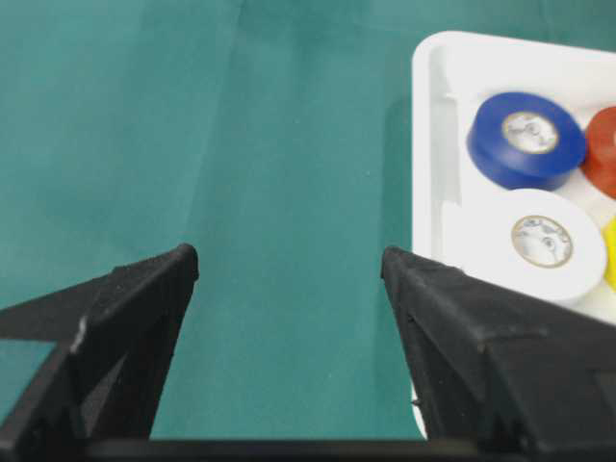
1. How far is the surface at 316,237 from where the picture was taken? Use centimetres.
approx. 38.0 cm
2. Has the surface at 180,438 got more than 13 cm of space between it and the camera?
yes
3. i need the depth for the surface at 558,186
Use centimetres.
approx. 40.6 cm
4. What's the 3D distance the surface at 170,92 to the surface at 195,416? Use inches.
approx. 8.9 in
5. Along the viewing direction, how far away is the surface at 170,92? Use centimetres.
approx. 43.1 cm
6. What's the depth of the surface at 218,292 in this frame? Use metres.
approx. 0.355 m
